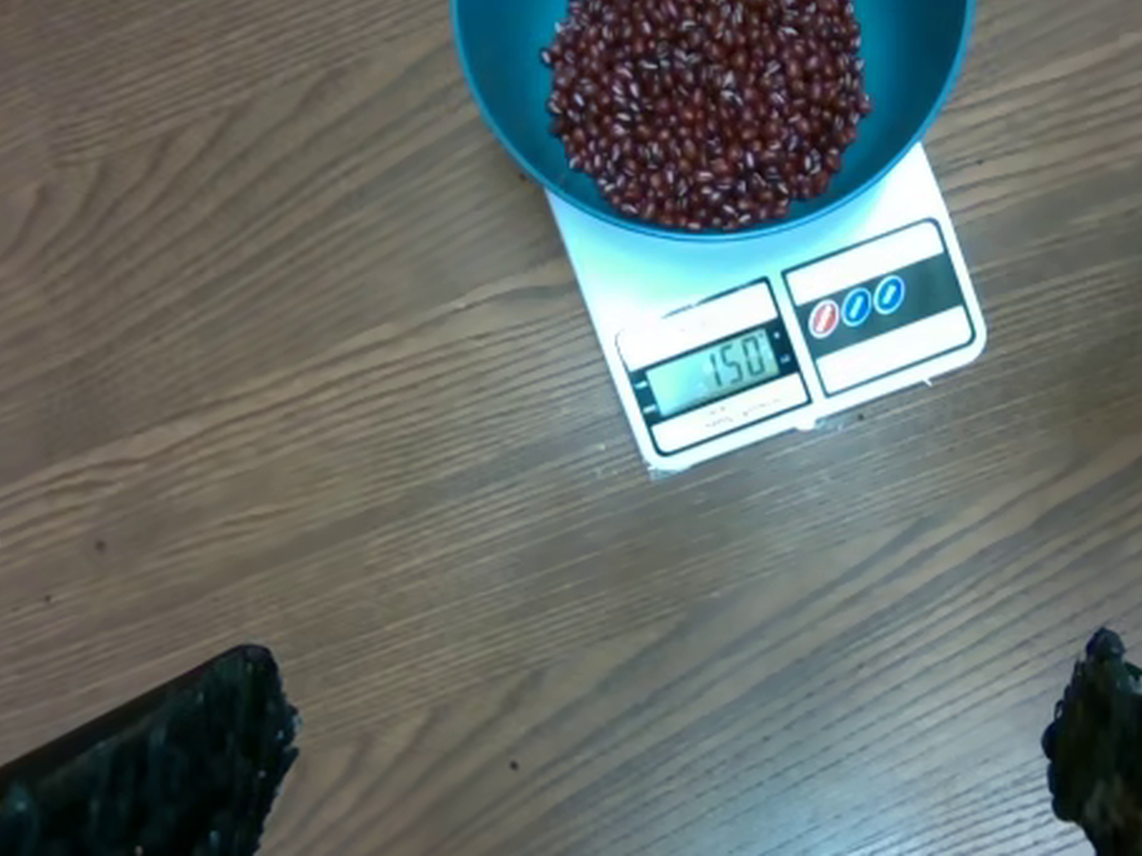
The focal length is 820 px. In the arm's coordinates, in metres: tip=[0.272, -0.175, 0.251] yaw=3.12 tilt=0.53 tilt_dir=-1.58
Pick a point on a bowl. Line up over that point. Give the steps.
Bowl: at (924, 66)
Going straight down, the gripper lands at: (690, 526)
Gap right in the image ~ 0.081 m
Gap up in the image ~ 0.167 m
Image right, in the arm's axes = (cos(yaw), sin(yaw)) = (cos(3.12), sin(3.12)) = (-1.000, 0.022)
Image up, in the arm's axes = (-sin(yaw), cos(yaw)) = (-0.022, -1.000)
Move = gap right * image right + gap up * image up = 0.081 * (-1.000, 0.022) + 0.167 * (-0.022, -1.000) = (-0.085, -0.165) m
Goal = tip + move = (0.272, -0.175) + (-0.085, -0.165) = (0.187, -0.340) m
Distance to move = sqrt((-0.085)**2 + (-0.165)**2) = 0.186 m
Lined up before moving (within 0.02 m)? 0.186 >= 0.02, so no
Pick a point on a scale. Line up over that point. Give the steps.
Scale: at (882, 304)
Going straight down, the gripper lands at: (690, 526)
Gap right in the image ~ 0.079 m
Gap up in the image ~ 0.094 m
Image right, in the arm's axes = (cos(yaw), sin(yaw)) = (cos(3.12), sin(3.12)) = (-1.000, 0.022)
Image up, in the arm's axes = (-sin(yaw), cos(yaw)) = (-0.022, -1.000)
Move = gap right * image right + gap up * image up = 0.079 * (-1.000, 0.022) + 0.094 * (-0.022, -1.000) = (-0.081, -0.092) m
Goal = tip + move = (0.272, -0.175) + (-0.081, -0.092) = (0.191, -0.267) m
Distance to move = sqrt((-0.081)**2 + (-0.092)**2) = 0.123 m
Lined up before moving (within 0.02 m)? 0.123 >= 0.02, so no
